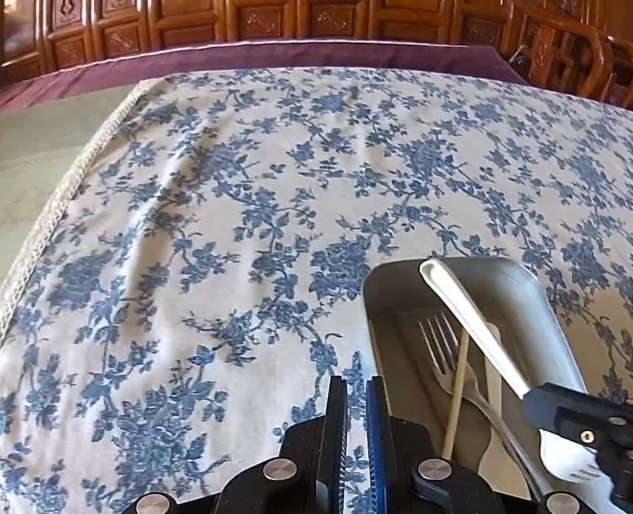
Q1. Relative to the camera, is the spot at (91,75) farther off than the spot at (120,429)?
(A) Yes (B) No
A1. A

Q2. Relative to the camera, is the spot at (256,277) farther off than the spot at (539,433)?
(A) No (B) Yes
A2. B

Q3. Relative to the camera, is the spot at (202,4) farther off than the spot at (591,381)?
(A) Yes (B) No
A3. A

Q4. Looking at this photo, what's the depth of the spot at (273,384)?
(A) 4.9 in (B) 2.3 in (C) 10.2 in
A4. C

